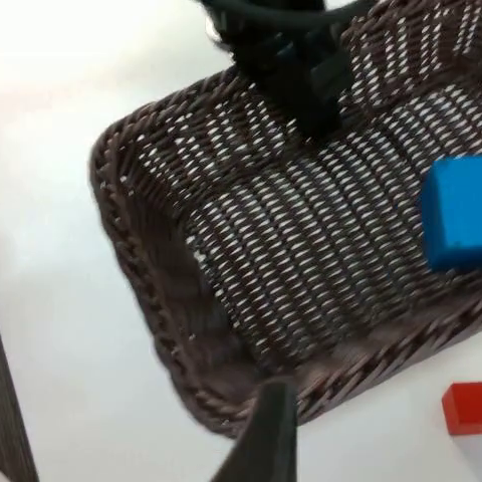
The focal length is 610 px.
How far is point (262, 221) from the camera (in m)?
0.505
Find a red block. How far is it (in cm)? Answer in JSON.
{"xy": [470, 407], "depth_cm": 42.0}
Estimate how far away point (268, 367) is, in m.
0.443
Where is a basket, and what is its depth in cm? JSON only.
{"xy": [269, 243], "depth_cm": 49.5}
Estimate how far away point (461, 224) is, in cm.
42.4
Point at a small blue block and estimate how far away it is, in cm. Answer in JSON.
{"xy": [481, 208], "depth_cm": 42.8}
